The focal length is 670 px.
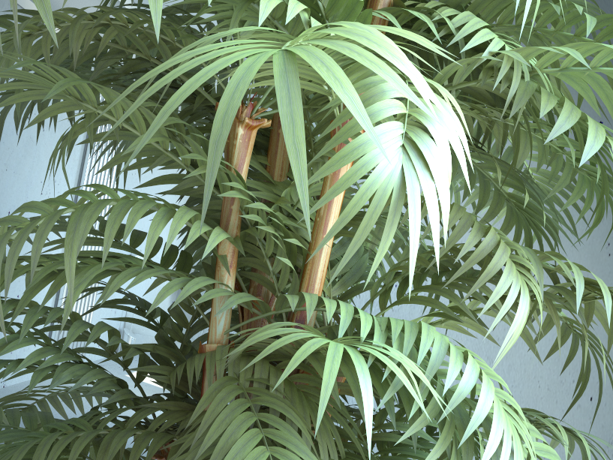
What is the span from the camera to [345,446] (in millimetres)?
642

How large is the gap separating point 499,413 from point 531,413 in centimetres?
30

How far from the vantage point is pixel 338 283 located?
2.54ft

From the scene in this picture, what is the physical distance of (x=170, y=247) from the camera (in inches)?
32.0

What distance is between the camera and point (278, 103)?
0.87ft

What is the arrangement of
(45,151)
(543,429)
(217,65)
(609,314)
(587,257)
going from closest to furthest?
1. (217,65)
2. (609,314)
3. (543,429)
4. (587,257)
5. (45,151)

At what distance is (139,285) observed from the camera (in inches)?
74.2

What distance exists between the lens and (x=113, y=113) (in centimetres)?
67

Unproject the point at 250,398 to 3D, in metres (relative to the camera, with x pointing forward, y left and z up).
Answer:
(0.76, 0.06, -0.19)

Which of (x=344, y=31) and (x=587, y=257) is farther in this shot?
(x=587, y=257)

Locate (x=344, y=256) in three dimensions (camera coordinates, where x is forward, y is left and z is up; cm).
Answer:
(43, -2, -2)

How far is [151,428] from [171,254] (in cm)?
20

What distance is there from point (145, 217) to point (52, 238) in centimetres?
29

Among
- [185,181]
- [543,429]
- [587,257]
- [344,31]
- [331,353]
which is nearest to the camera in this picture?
[344,31]

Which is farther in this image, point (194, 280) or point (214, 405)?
point (194, 280)

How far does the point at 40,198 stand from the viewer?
1.94 m

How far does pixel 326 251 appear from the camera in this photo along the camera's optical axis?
2.30 feet

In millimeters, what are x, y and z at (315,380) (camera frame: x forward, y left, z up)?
(659, -9, -149)

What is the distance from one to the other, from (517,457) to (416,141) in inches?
10.5

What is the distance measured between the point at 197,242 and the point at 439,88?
53 centimetres

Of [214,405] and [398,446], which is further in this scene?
[398,446]

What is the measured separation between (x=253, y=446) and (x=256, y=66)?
0.37 m

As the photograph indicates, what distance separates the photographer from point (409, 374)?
58cm
